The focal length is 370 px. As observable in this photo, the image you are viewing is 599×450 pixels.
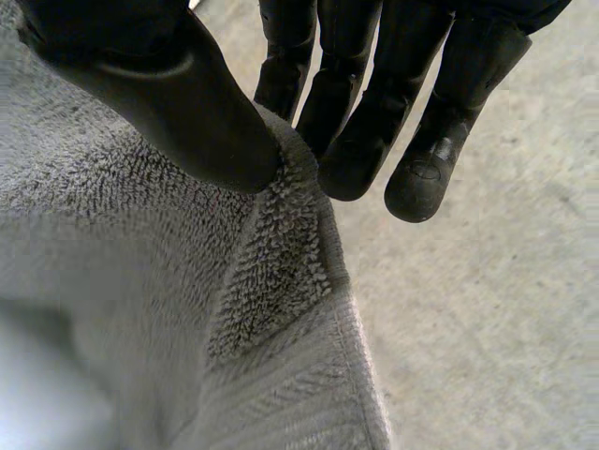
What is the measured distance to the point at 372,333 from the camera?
717mm

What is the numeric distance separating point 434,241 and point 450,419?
31.9 cm

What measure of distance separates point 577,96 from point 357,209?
0.412m

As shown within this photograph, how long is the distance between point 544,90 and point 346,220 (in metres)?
0.410

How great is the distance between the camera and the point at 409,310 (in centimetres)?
69.2

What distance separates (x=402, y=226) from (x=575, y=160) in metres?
0.296

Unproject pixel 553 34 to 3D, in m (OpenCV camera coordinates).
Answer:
(0.439, -0.320, 0.622)

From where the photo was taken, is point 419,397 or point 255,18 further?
point 255,18

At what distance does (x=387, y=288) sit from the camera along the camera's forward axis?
27.95 inches

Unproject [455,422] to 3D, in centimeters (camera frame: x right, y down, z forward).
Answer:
(28.3, 35.6, 64.9)

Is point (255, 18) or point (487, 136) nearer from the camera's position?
point (487, 136)

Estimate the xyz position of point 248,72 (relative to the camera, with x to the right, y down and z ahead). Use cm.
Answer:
(-11.2, -34.9, 86.1)

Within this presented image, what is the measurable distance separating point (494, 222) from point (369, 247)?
0.226 meters

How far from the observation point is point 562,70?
61.4 centimetres

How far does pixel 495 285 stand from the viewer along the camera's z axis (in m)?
0.637

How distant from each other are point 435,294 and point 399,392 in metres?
0.198

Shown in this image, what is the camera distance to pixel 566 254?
0.598m

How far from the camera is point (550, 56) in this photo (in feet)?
2.042

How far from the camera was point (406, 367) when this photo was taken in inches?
27.09

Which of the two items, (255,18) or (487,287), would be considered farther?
(255,18)

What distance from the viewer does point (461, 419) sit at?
2.118ft
